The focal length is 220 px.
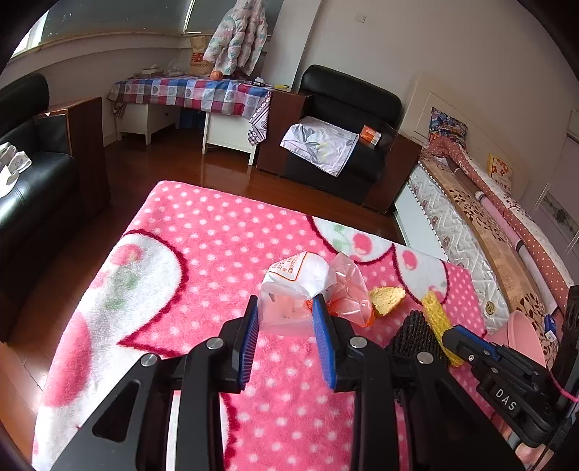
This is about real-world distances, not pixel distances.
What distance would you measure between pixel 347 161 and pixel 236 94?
779mm

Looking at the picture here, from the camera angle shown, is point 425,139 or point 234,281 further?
point 425,139

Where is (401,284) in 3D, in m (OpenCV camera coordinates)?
(0.149, 0.050, 0.263)

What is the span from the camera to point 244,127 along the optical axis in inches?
49.59

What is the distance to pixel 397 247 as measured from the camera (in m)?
0.296

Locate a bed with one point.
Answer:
(489, 225)

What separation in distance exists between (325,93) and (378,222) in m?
1.047

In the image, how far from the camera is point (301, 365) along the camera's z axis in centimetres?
16.5

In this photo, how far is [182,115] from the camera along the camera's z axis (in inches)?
64.28

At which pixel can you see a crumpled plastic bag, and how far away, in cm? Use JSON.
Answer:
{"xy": [300, 286], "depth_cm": 12.6}

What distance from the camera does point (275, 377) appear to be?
153 millimetres

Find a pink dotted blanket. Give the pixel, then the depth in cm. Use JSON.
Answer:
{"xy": [203, 261], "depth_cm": 21.0}

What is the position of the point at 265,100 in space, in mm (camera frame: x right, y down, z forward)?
(-128, -829, 1076)

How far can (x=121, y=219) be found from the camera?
32.96 inches

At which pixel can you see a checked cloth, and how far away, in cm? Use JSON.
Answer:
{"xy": [195, 92], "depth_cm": 107.2}

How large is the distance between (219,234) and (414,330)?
234 mm

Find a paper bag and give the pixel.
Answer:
(199, 60)

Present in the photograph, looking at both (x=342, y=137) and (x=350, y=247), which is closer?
(x=350, y=247)

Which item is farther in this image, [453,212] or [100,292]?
[453,212]

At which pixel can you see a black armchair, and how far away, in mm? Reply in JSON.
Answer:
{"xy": [353, 99], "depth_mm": 1386}

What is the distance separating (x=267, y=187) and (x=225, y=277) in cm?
116.9

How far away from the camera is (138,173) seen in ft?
3.646

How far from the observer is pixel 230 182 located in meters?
1.264
